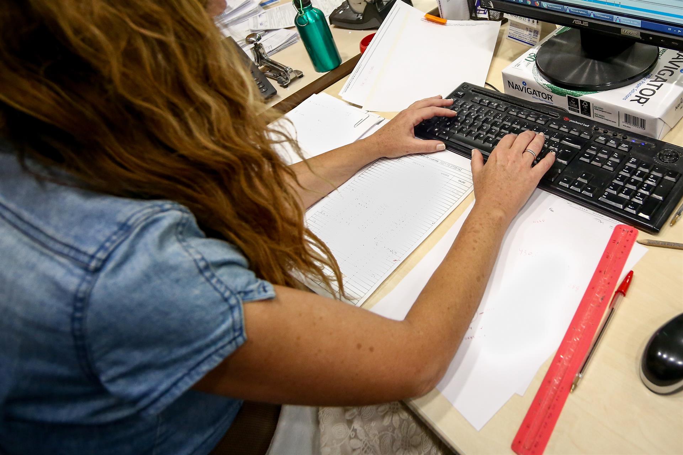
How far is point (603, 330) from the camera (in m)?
0.526
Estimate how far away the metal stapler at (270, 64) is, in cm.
122.5
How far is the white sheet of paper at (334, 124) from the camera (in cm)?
100.3
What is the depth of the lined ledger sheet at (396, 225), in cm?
74.0
